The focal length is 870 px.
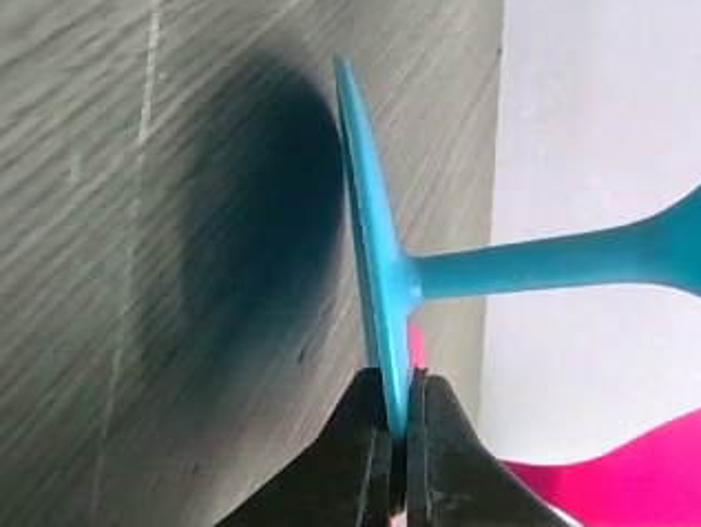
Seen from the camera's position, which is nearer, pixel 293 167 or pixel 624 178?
pixel 293 167

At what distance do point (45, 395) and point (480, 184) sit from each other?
0.864 ft

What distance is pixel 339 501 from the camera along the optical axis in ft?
0.290

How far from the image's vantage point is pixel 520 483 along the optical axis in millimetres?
92

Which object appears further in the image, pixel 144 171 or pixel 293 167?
pixel 293 167

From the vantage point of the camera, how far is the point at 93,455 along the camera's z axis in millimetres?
104

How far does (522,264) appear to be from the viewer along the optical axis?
0.145 meters

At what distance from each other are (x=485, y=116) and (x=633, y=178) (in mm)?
129

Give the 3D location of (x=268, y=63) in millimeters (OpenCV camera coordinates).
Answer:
(-12, -31, 135)

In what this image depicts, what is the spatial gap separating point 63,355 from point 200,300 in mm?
32

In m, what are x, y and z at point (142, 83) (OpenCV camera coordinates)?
(-0.024, -0.021, 0.102)

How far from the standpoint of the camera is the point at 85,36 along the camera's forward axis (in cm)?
9.1

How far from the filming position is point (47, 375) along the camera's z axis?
93 millimetres

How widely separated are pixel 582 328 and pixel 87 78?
414mm

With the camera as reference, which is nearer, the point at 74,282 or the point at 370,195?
the point at 74,282

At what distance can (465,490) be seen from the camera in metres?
0.090

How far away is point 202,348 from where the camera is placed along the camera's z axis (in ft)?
0.419

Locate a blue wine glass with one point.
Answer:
[377,280]
